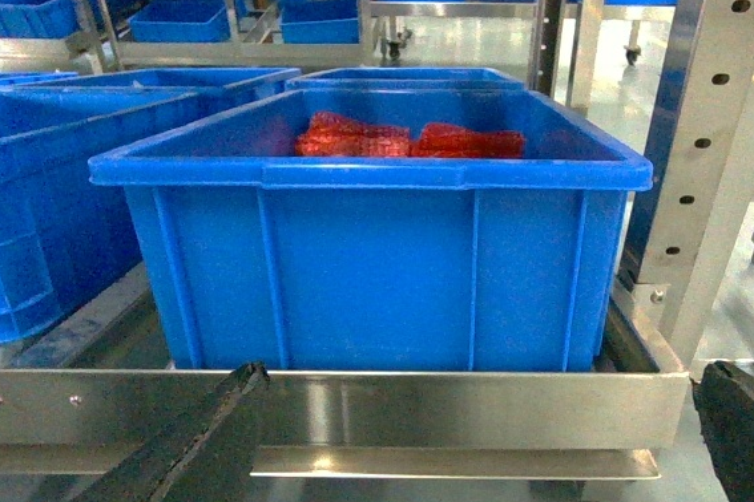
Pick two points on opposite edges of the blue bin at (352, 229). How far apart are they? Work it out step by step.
Physical size ≈ 31.4 cm
Edges: (135, 228), (618, 231)
Size in pixels = √((618 − 135)² + (231 − 228)²) = 483 px
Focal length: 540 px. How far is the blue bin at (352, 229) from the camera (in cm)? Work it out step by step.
Distance from the camera = focal length × physical size ÷ size in pixels = 540 × 31.4 ÷ 483 = 35.1 cm
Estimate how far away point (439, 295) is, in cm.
35.8
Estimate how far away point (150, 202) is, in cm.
34.0
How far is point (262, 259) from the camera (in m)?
0.352
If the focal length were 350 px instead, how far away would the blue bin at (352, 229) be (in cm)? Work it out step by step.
Distance from the camera = focal length × physical size ÷ size in pixels = 350 × 31.4 ÷ 483 = 22.8 cm
